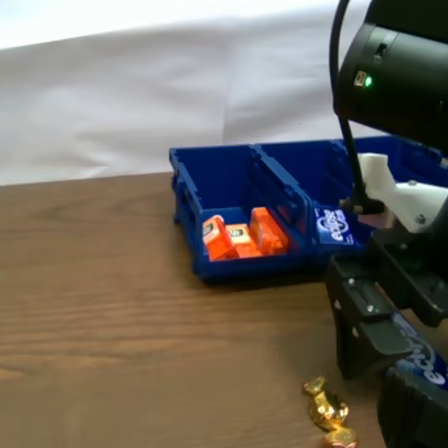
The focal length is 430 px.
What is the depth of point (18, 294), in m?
0.395
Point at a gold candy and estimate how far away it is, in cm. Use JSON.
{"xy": [329, 410], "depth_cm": 27.3}
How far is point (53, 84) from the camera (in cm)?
53.6
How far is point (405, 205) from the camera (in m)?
0.275
